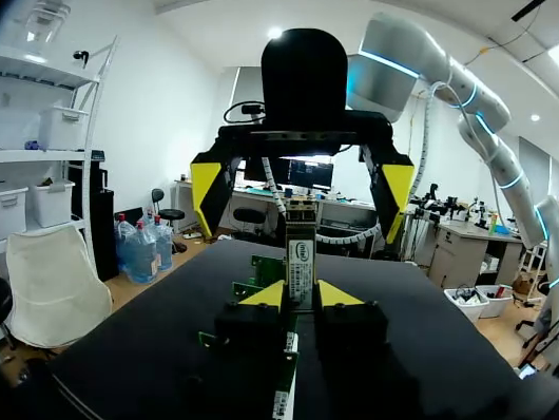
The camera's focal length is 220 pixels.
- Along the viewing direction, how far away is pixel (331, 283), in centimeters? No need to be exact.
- Approximately 52 centimeters
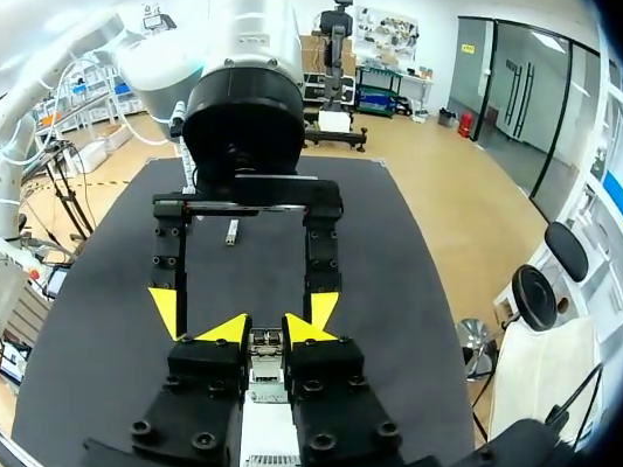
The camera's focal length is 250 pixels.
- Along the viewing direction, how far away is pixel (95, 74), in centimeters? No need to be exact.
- Approximately 238 centimeters
